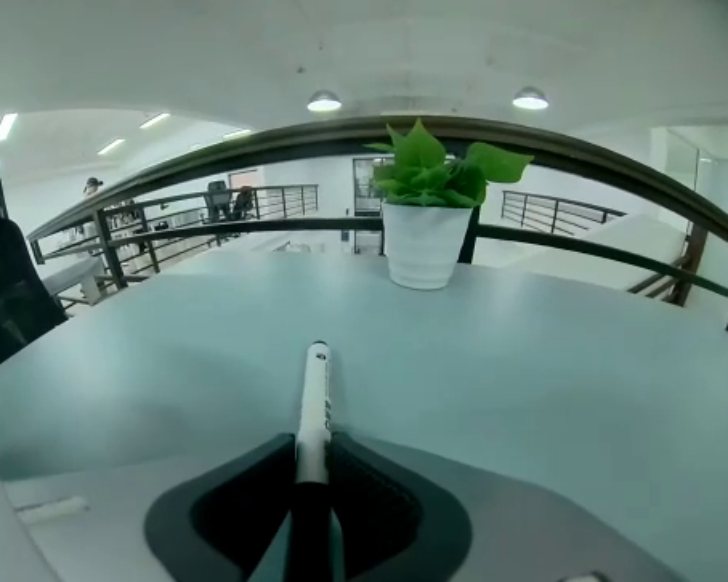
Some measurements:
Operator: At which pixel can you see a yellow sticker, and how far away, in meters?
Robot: Not in view.
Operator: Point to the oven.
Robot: Not in this picture.
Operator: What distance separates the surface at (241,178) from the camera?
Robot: About 4.856 m.
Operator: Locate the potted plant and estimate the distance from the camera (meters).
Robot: (428,222), 0.258 m
